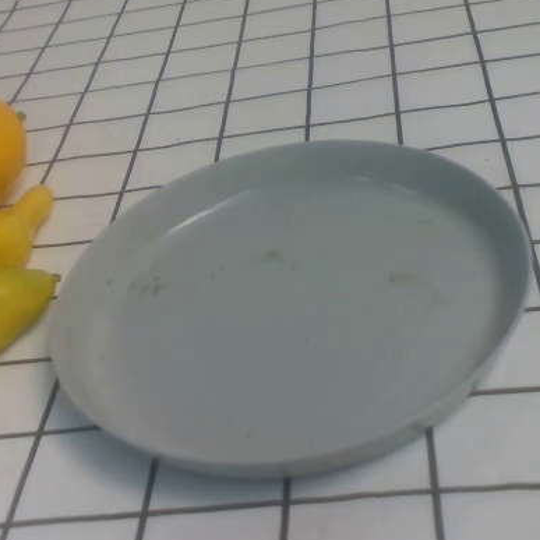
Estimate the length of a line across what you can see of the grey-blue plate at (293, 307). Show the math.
Real size ~ 19.0 cm
Opposite edges: (49, 340), (527, 281)
Size in pixels = sqrt((527 - 49)**2 + (340 - 281)**2) = 482 px
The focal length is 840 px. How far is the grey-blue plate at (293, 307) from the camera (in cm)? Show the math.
Depth = focal length * real size / size in pixels = 840 * 19.0 / 482 = 33.1 cm
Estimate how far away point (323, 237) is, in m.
0.386
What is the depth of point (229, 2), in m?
0.610
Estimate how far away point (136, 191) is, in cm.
44.6
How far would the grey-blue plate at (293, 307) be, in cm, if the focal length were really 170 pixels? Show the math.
Depth = focal length * real size / size in pixels = 170 * 19.0 / 482 = 6.7 cm
